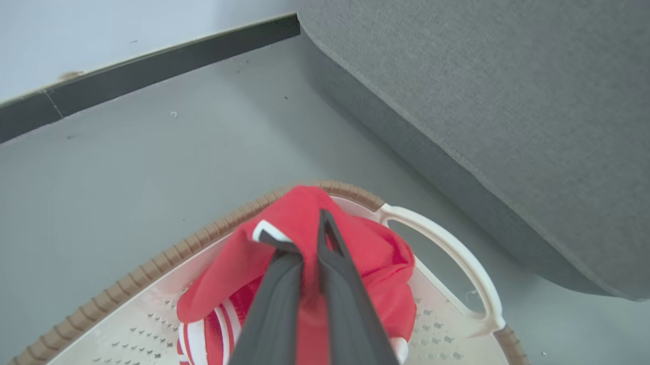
Is the distance from the camera to the spot at pixel (89, 208) smaller than the distance from the camera to the spot at pixel (510, 33)?
A. Yes B. No
B
Compute the depth of the spot at pixel (398, 177) in camera coordinates.
A. 446 mm B. 243 mm
A
Depth-wise, which is further back, the spot at pixel (549, 182) or the spot at pixel (47, 137)?
A. the spot at pixel (47, 137) B. the spot at pixel (549, 182)
A
Of the spot at pixel (108, 118) and the spot at pixel (564, 202), which one is farther from the camera?
A. the spot at pixel (564, 202) B. the spot at pixel (108, 118)
B
